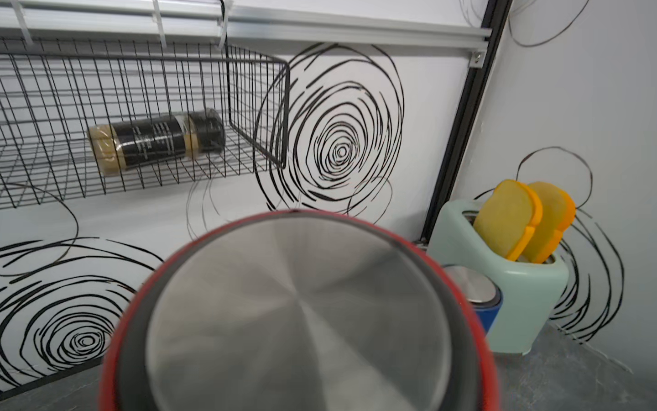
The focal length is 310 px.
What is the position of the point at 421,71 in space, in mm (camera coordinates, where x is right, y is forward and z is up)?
(167, 607, 228)

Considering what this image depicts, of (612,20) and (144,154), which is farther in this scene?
(612,20)

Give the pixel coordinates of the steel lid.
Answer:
(299, 349)

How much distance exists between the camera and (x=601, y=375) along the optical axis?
50.4 centimetres

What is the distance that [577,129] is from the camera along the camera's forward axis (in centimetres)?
57.5

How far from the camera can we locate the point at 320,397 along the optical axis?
0.212 ft

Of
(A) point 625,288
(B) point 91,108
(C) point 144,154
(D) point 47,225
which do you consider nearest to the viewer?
(C) point 144,154

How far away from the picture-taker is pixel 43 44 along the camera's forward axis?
279 millimetres

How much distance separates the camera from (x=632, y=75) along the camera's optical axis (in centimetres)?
51.5

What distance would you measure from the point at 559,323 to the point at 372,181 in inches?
17.67

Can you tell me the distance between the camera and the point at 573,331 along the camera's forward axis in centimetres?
61.8

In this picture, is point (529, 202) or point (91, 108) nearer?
point (91, 108)

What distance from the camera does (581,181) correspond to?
580mm

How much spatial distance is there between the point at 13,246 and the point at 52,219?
0.170 feet

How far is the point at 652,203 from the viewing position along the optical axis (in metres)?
0.51

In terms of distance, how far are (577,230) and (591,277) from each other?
81 millimetres

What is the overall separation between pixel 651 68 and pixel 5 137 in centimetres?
81.4

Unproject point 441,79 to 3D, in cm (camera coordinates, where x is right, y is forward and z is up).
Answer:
(21.5, 64.3, 22.6)
